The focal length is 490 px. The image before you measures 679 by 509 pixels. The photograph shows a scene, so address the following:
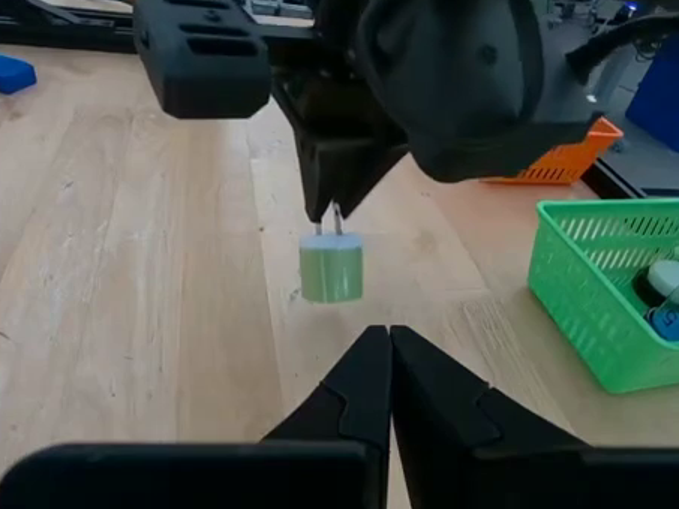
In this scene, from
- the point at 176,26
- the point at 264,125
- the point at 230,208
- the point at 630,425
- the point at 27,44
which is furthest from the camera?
the point at 27,44

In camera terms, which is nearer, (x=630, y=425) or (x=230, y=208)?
(x=630, y=425)

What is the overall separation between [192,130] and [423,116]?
0.308 metres

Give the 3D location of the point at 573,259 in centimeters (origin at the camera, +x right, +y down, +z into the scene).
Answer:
(12.7, 0.3, 26.3)

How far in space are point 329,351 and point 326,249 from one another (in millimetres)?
54

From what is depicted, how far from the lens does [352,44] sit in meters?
0.174

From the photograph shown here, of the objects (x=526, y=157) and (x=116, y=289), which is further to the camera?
(x=116, y=289)

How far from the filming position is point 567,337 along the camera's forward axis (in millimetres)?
281

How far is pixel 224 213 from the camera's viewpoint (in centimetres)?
33.4

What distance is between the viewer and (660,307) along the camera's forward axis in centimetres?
29.9

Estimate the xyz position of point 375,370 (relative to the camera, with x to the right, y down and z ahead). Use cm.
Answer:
(0.6, 1.9, 8.1)

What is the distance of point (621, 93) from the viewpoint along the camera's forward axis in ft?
10.066

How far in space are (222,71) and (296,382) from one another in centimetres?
14.9

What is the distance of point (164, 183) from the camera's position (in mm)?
350

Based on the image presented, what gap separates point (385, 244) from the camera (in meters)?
0.331

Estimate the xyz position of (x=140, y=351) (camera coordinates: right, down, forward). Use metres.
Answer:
(-0.099, 0.048, 0.239)

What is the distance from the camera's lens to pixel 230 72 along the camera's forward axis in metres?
0.153

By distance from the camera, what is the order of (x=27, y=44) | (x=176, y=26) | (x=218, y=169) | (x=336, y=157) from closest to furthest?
1. (x=176, y=26)
2. (x=336, y=157)
3. (x=218, y=169)
4. (x=27, y=44)

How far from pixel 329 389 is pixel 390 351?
21 millimetres

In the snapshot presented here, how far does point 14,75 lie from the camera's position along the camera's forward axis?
0.415 metres

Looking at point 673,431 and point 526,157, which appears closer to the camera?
point 526,157

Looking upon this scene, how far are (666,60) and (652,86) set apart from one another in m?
0.147

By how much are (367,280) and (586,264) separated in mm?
123
